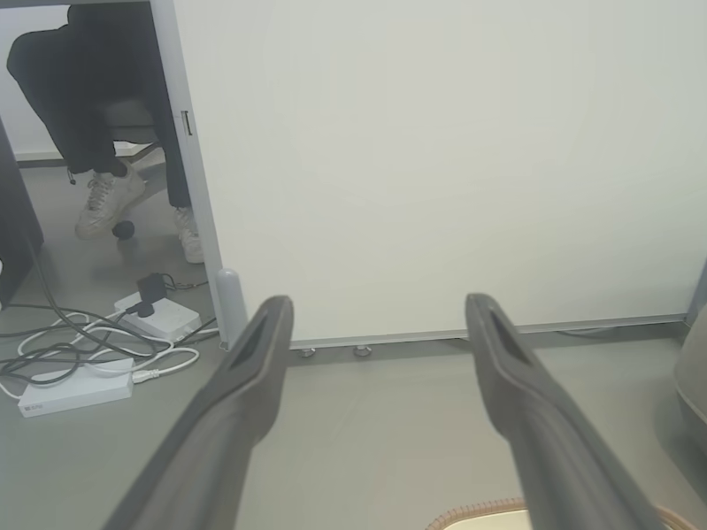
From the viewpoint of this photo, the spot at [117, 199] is 1396mm away.
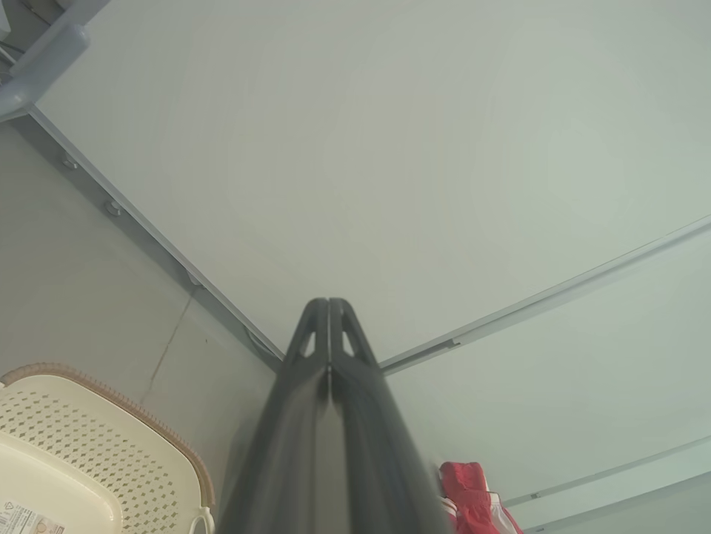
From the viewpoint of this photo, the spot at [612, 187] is 772mm away.
